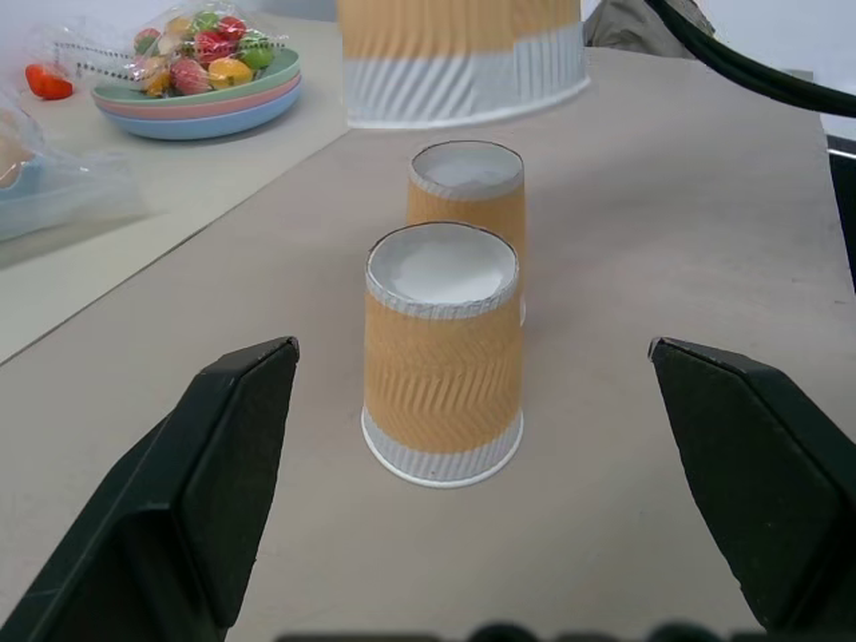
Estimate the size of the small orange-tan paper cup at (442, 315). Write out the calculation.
Actual size ≈ 10.2 cm
Edge pixels: (442, 222), (442, 487)
Size in the image = 487 − 222 = 265 px
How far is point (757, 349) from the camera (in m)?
0.261
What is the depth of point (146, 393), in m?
0.247
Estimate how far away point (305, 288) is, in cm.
30.6
